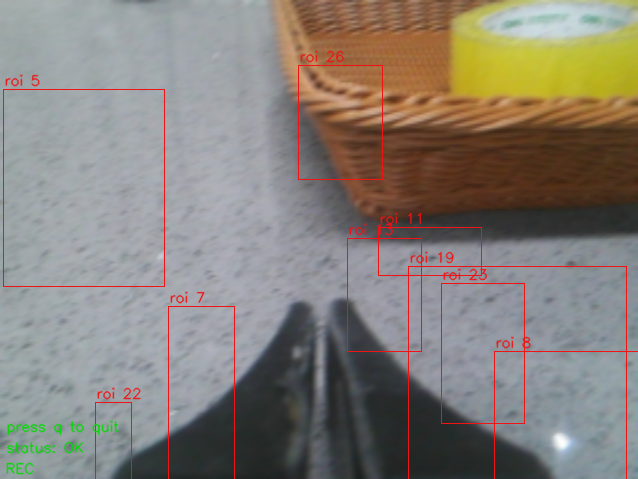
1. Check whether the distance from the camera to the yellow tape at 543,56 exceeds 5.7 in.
yes
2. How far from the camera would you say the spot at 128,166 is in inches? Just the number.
10
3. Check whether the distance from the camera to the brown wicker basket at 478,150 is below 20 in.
yes
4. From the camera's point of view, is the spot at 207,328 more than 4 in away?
yes
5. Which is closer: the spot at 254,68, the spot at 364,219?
spot at 364,219
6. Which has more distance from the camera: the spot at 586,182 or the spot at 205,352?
spot at 586,182
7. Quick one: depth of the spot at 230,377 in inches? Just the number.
6
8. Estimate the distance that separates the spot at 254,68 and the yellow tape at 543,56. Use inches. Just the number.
9
